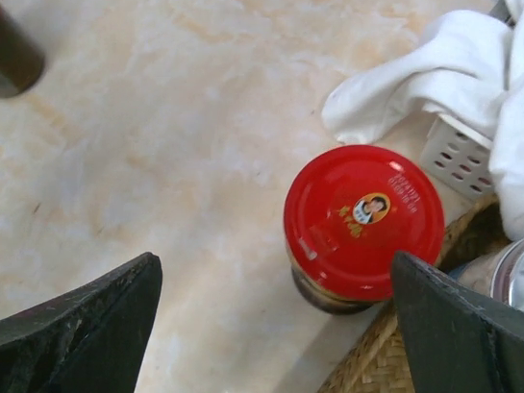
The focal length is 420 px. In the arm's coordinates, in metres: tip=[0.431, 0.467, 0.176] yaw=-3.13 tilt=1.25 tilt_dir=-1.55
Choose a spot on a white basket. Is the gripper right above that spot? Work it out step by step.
White basket: at (458, 147)
Going straight down, the gripper lands at: (285, 313)
Error right in the picture ≈ 0.110 m
Error up in the picture ≈ 0.094 m
Picture right, in the arm's axes = (cos(yaw), sin(yaw)) = (cos(-3.13), sin(-3.13)) = (-1.000, -0.012)
Picture up, in the arm's axes = (-sin(yaw), cos(yaw)) = (0.012, -1.000)
Move = error right × picture right + error up × picture up = 0.110 × (-1.000, -0.012) + 0.094 × (0.012, -1.000) = (-0.109, -0.095) m
New position = tip + move = (0.431, 0.467) + (-0.109, -0.095) = (0.322, 0.372) m
Length of the move = √((-0.109)² + (-0.095)²) = 0.145 m
Lined up (within 0.02 m)? 0.145 ≥ 0.02, so no
